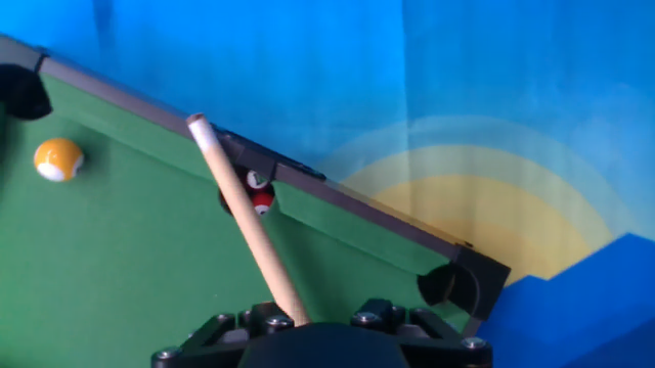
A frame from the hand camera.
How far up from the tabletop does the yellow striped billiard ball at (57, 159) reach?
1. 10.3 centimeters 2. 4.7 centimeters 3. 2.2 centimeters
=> 3. 2.2 centimeters
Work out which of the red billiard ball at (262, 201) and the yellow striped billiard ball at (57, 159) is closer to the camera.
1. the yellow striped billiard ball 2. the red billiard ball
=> 1. the yellow striped billiard ball
